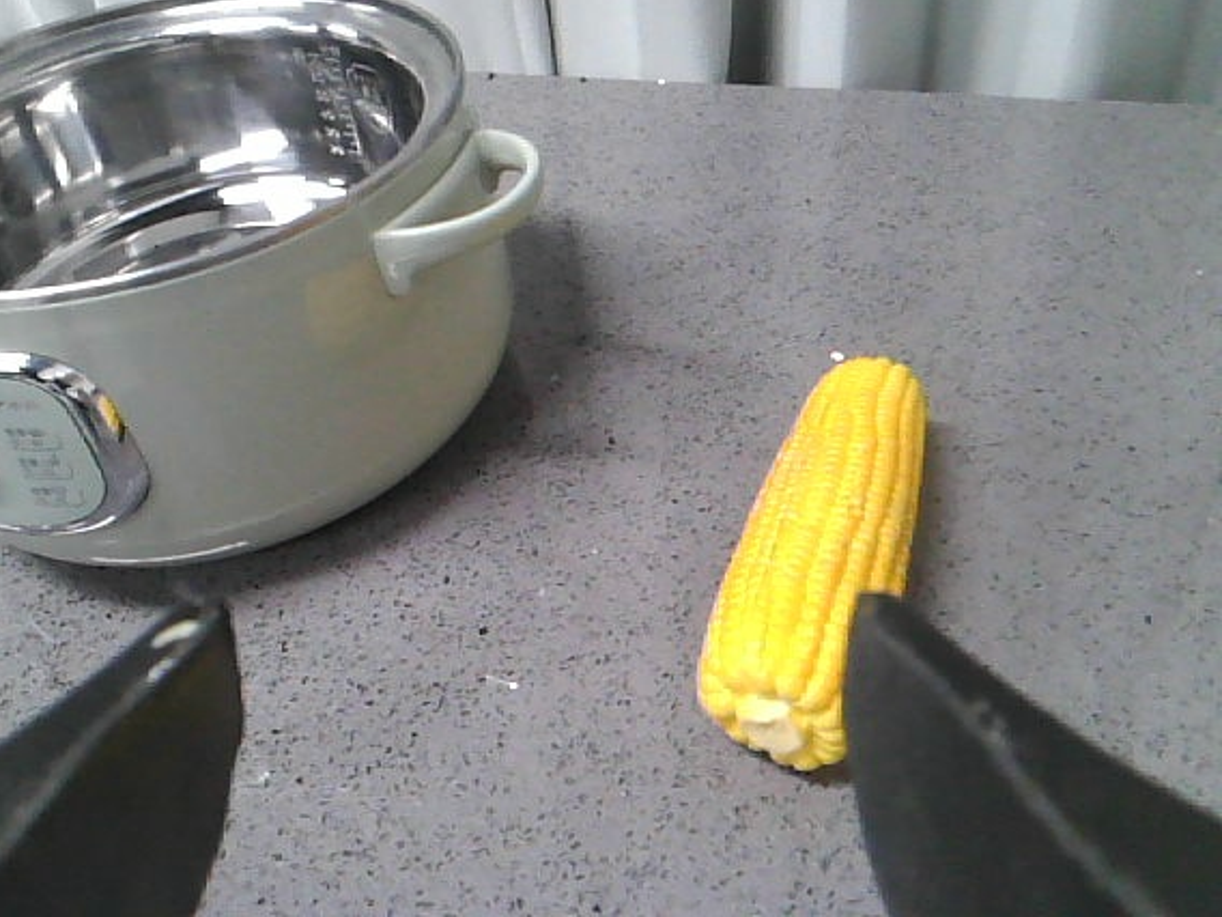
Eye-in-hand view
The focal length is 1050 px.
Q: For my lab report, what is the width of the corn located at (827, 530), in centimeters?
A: Approx. 4.8 cm
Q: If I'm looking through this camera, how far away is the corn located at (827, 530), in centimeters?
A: Approx. 31.4 cm
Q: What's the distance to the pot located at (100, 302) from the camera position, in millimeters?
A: Approx. 303 mm
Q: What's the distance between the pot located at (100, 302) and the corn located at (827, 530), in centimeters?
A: Approx. 22.2 cm
